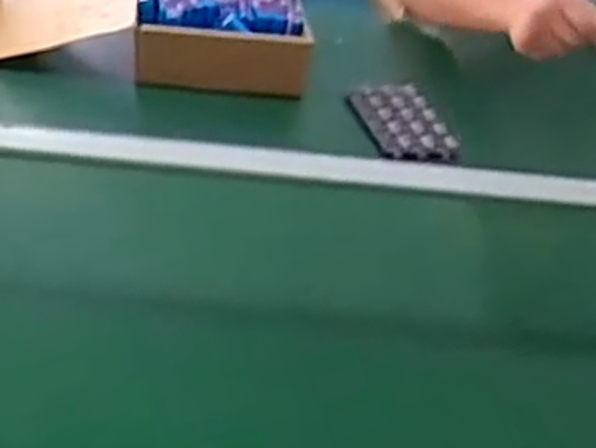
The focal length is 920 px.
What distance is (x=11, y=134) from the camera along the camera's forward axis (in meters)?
0.856

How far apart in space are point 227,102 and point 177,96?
0.057m

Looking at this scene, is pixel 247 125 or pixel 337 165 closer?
pixel 337 165

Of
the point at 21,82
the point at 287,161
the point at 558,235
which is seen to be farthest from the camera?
the point at 558,235

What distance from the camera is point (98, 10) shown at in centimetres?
102.0

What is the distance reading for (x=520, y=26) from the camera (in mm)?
1020

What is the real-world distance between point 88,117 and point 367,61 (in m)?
0.343

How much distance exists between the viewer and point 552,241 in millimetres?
1313

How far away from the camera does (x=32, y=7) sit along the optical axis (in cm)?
107.0

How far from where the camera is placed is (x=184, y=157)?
86.0 cm

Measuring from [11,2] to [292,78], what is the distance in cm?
38.0

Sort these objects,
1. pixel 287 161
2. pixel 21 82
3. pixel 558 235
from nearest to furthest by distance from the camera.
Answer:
pixel 287 161, pixel 21 82, pixel 558 235

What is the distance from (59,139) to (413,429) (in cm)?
42.3

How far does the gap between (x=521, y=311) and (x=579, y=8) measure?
1.870 ft

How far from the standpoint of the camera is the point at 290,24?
40.47 inches

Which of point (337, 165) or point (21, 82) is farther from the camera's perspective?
point (21, 82)

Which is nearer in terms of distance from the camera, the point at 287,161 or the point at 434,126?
the point at 287,161

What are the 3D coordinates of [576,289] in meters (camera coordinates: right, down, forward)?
(0.376, 0.084, 1.357)

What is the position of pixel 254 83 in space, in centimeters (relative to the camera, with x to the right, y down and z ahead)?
(-4.8, -15.4, 99.7)

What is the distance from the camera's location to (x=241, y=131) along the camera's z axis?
1.016 metres

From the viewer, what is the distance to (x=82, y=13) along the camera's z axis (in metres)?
1.029

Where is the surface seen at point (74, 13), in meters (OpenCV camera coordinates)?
(-0.261, -0.246, 1.033)

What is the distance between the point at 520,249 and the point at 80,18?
27.48 inches
